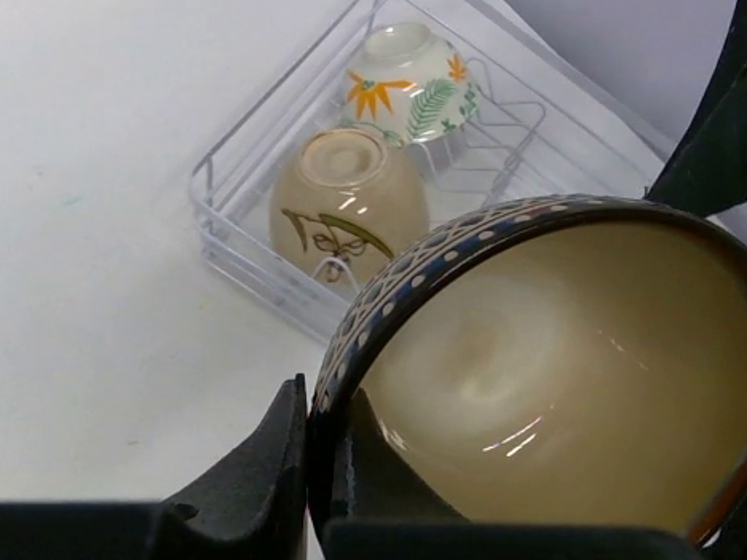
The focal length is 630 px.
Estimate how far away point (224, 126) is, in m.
0.518
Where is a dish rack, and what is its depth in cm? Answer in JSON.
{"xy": [545, 136], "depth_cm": 64.2}
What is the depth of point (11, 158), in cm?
44.8
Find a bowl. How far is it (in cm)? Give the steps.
Pixel: (411, 90)
Edges: (352, 61), (474, 112)
Size in the image = sqrt((474 - 352)**2 + (112 - 61)**2) = 132 px
Real size ~ 10.4 cm
Depth = focal length * real size / size in the image = 630 * 10.4 / 132 = 49.6 cm
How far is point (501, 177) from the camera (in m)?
0.598
